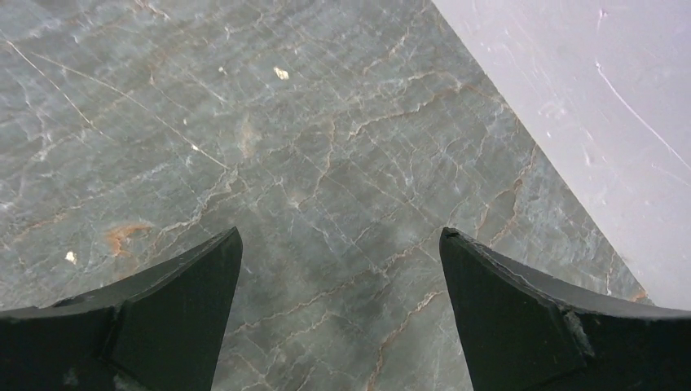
**depth from camera for the spot at column 662, row 276**
22.9 centimeters

**how far away is the spot at column 182, row 238 from the spot at column 303, row 346**
7.5 centimeters

**How much deeper does the spot at column 418, row 41 sit in the image than the spot at column 508, row 364?**
16.9 centimeters

**Camera distance of the spot at column 182, row 238?**
16.3 centimeters

**Depth to the spot at column 390, row 332, please.**
17.2 centimeters

**By what amount is the spot at column 635, row 212 deeper than the spot at column 303, row 346?**
7.3 centimeters

